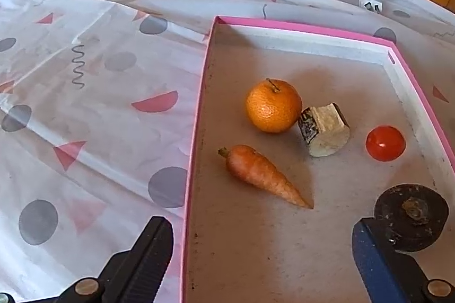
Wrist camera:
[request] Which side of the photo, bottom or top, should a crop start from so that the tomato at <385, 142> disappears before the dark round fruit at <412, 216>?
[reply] top
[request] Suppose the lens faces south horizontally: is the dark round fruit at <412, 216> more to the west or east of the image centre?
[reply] west
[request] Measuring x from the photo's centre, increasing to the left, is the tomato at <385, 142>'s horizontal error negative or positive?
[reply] negative
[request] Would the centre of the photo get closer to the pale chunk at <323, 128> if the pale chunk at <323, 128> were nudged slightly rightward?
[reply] no
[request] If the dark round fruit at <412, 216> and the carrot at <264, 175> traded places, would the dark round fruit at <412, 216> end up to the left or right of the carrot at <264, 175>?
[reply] left
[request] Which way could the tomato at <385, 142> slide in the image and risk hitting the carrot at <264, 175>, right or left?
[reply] left
